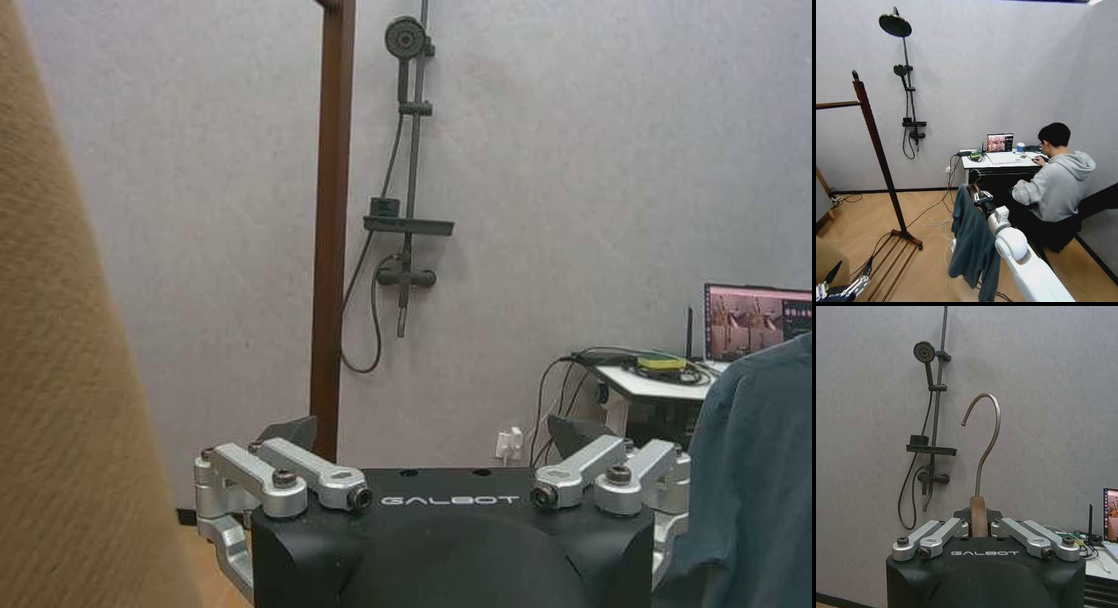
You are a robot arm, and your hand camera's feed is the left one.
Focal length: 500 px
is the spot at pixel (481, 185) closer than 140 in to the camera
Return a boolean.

true

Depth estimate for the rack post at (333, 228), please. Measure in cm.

81.2 cm

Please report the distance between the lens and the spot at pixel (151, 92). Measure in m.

1.622 m

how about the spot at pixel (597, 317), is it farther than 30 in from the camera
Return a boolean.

true

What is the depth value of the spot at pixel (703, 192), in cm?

160.7 cm

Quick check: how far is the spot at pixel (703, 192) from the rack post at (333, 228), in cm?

135.8 cm

